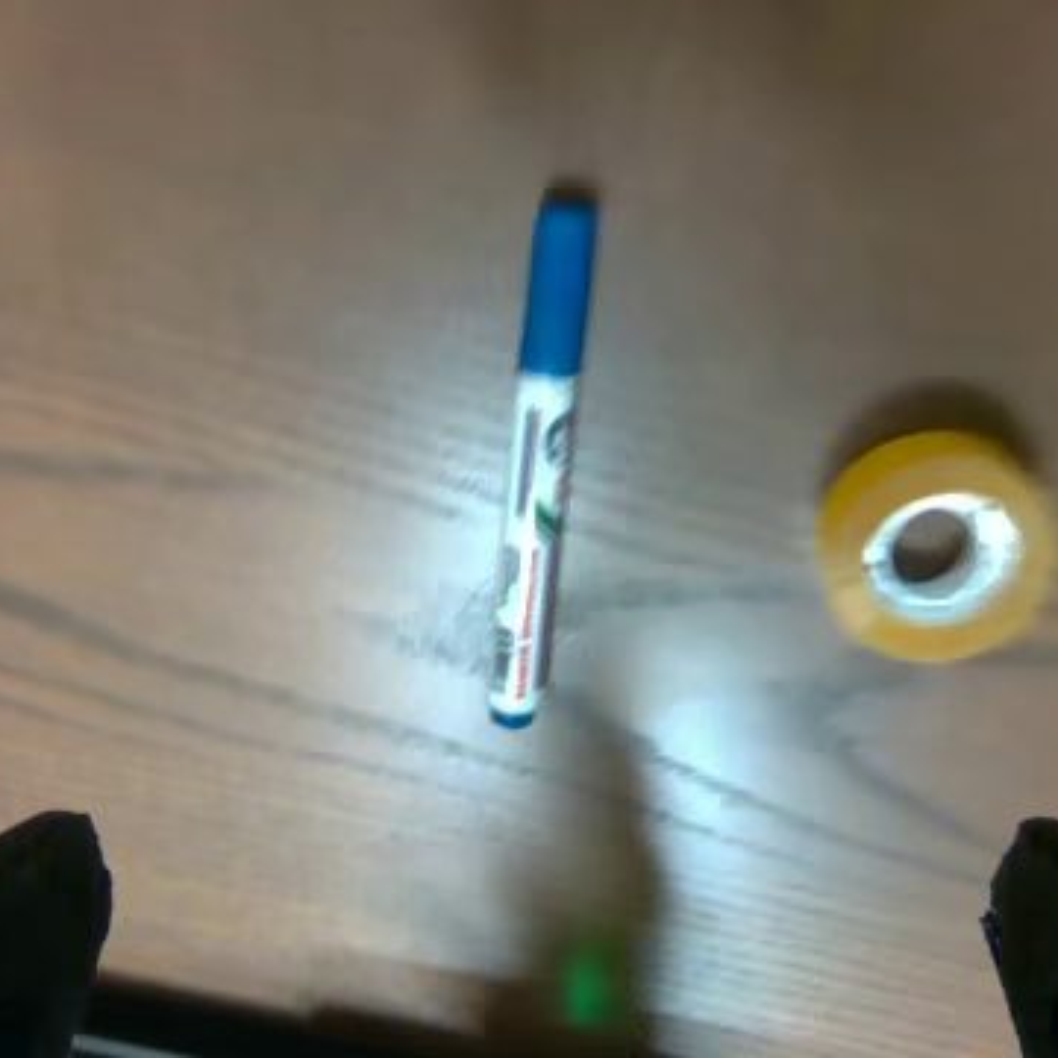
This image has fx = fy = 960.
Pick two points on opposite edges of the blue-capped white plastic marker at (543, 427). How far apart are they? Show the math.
True size: about 14.7 cm
Opposite edges: (511, 727), (569, 195)
Apparent size = sqrt((569 - 511)^2 + (727 - 195)^2) = 535 px
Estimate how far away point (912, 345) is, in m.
0.233
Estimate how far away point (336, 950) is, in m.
0.323
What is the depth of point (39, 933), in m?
0.086
